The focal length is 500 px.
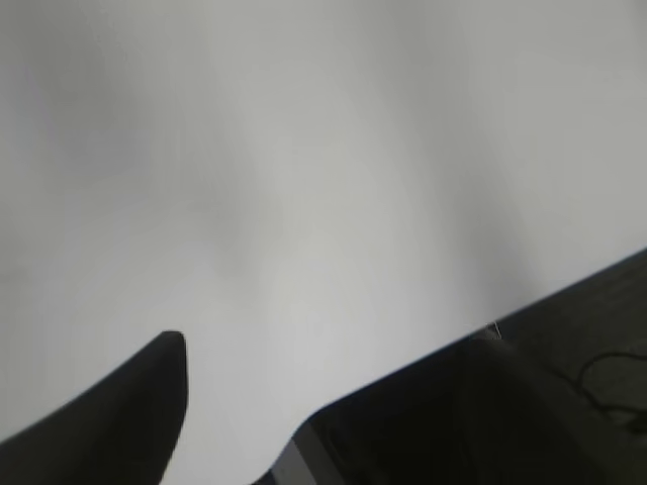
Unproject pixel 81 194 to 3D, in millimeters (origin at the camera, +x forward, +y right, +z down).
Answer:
(292, -141, -18)

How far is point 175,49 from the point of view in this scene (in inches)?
12.00

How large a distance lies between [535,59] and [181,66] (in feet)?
0.807

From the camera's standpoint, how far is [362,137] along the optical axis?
0.328m

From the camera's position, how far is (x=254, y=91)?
31.4cm

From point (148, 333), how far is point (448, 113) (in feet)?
0.793

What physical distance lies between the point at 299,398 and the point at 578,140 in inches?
10.69

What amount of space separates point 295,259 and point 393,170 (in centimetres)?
8.9

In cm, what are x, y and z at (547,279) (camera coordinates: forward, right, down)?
(36.4, 16.3, 3.9)

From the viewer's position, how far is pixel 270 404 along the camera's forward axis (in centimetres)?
31.5

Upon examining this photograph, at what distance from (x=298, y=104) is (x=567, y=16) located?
0.700 feet

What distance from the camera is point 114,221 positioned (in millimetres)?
296

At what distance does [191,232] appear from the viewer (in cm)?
30.5

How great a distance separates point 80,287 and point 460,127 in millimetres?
263

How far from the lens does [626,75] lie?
0.378m

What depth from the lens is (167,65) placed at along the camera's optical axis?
304 millimetres

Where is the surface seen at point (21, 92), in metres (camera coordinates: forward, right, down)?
(0.287, -0.172, -0.076)

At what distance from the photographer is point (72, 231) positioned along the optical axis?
29.1 cm
